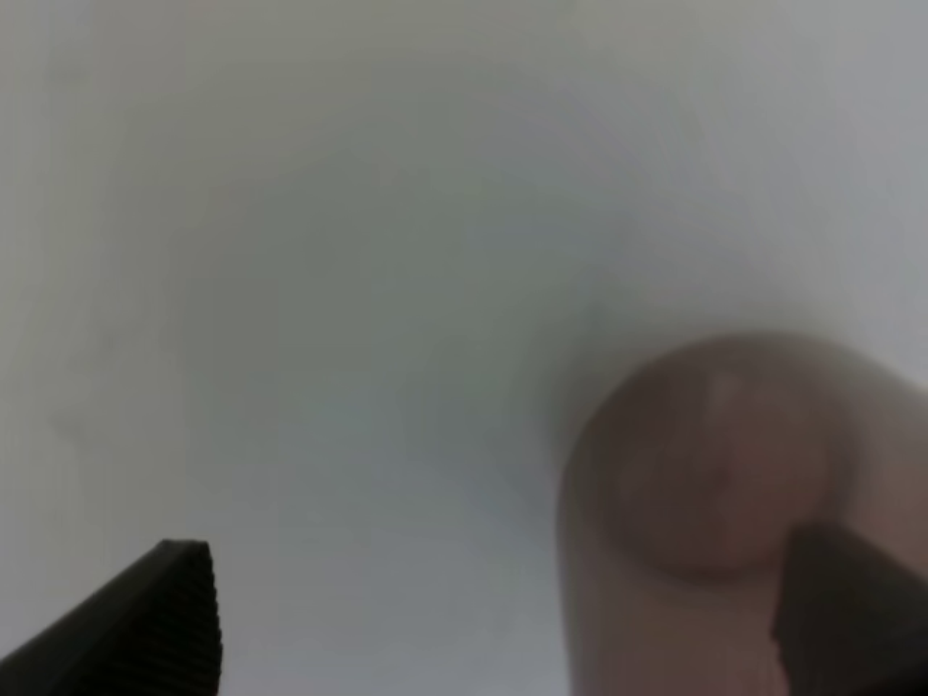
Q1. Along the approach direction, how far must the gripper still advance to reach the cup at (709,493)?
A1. About 1.6 in, forward only.

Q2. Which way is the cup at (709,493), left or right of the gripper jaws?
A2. That's right.

